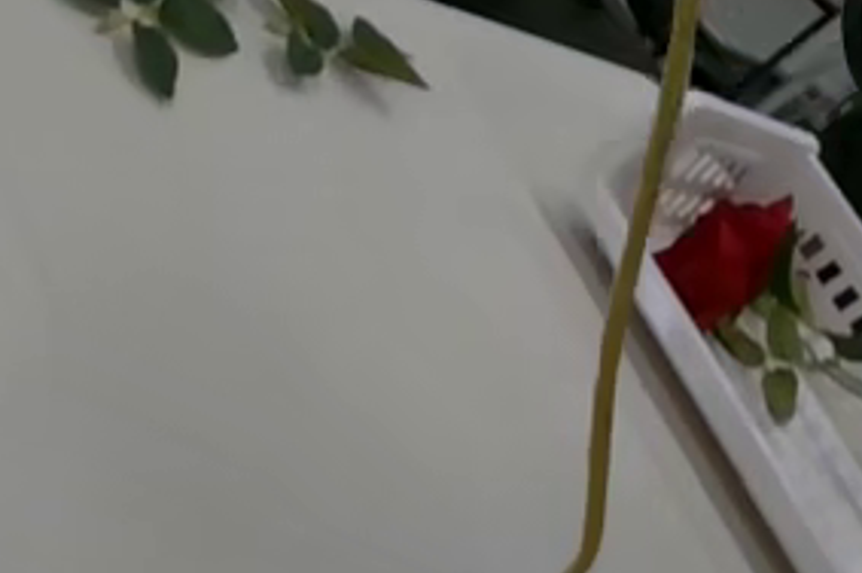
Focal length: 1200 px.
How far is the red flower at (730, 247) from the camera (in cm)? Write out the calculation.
True size ≈ 6.6 cm
Edge pixels: (704, 218), (767, 289)
Size in the image = √((767 − 704)² + (289 − 218)²) = 95 px
Distance from the camera = focal length × true size ÷ size in the image = 1200 × 6.6 ÷ 95 = 83.4 cm
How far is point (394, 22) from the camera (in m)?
0.834
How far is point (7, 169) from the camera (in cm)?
47.0
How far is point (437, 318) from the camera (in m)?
0.635
